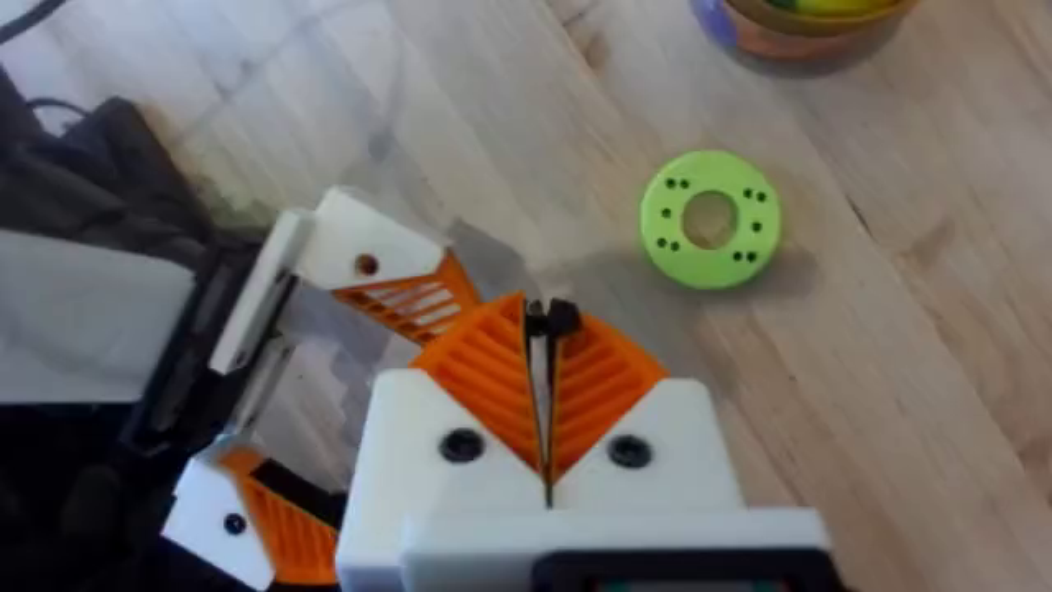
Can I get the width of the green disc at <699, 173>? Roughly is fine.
9 centimetres.
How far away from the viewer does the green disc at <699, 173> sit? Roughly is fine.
38 centimetres.
